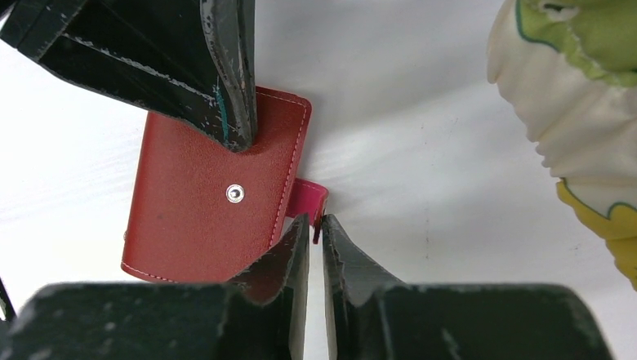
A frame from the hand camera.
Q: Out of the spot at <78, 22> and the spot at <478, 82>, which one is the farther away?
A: the spot at <478, 82>
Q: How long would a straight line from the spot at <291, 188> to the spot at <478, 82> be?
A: about 0.108 meters
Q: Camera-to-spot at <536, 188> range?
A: about 0.183 meters
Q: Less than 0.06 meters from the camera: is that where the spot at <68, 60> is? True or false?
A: false
